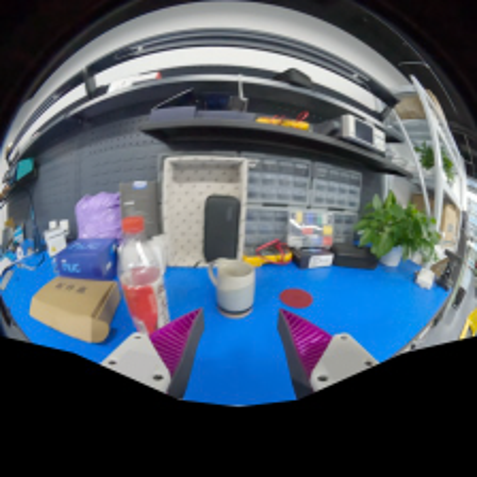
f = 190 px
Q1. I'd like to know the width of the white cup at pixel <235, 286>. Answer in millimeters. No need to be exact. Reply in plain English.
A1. About 78 mm.

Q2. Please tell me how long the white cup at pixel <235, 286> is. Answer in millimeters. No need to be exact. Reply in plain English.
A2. around 118 mm

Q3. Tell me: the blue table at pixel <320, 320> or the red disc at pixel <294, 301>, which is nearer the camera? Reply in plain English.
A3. It looks like the blue table is nearer.

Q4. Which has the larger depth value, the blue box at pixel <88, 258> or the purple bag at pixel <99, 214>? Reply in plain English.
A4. The purple bag, by depth.

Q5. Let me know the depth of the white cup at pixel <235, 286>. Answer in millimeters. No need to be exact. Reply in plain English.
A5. Estimated at 354 mm.

